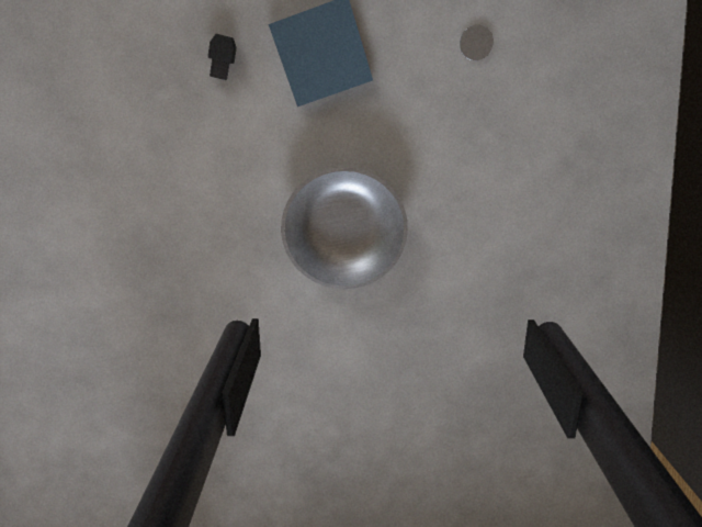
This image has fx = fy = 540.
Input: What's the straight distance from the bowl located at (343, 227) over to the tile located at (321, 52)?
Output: 13.1cm
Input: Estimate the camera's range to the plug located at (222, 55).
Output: 37.6cm
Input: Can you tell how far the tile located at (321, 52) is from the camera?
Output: 37.9cm
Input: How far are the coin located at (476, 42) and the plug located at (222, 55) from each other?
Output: 18.1cm
